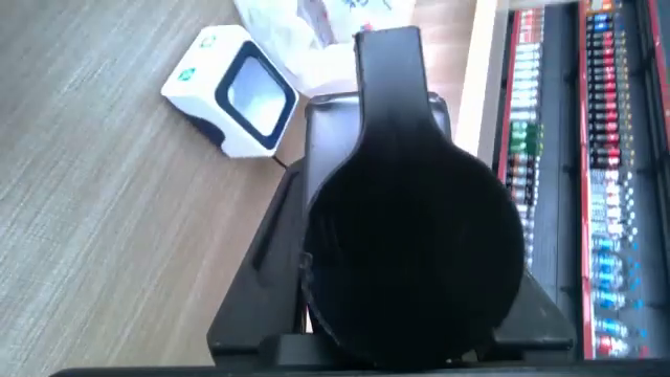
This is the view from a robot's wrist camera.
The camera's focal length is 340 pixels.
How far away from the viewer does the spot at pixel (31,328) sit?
roughly 0.252 m
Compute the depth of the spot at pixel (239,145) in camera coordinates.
roughly 0.367 m
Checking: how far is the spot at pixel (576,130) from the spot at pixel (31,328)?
roughly 0.751 m
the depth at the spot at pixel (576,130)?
roughly 0.589 m
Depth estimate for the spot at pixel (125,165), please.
roughly 0.304 m
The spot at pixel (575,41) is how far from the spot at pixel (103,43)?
roughly 0.799 m
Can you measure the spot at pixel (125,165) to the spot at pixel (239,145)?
roughly 0.109 m
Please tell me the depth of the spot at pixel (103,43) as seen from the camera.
roughly 0.280 m
